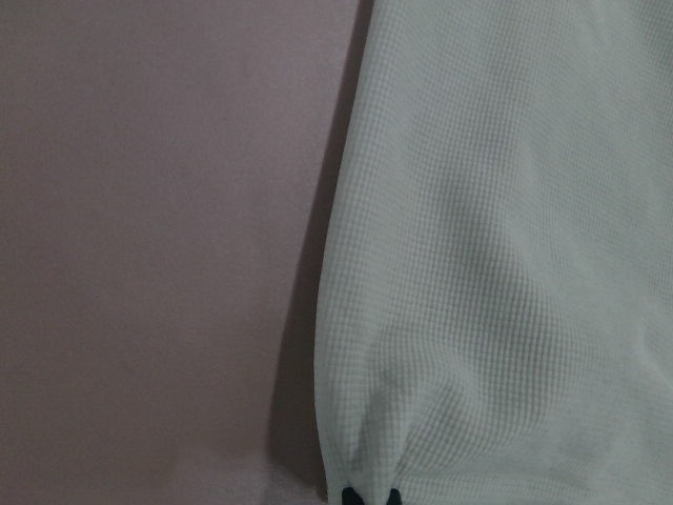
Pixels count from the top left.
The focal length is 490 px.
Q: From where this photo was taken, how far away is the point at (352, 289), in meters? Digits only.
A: 0.158
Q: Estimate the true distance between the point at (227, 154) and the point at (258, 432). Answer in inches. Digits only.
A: 3.5
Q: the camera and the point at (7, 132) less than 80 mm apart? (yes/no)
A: no
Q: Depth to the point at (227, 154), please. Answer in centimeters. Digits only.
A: 15.5
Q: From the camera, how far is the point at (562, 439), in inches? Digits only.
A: 7.1
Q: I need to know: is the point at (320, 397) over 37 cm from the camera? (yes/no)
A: no
